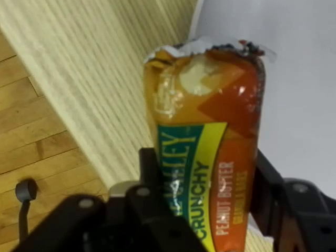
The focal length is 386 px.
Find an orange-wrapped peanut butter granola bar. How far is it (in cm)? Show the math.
Position in the image: (205, 99)
Endpoints: (157, 150), (255, 150)
Size in pixels = 255 - 157 = 98 px
Real size ~ 3.4 cm
Depth = focal length * real size / size in pixels = 386 * 3.4 / 98 = 13.4 cm
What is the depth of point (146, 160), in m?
0.154
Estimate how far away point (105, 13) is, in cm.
18.5
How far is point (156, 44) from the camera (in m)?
0.192
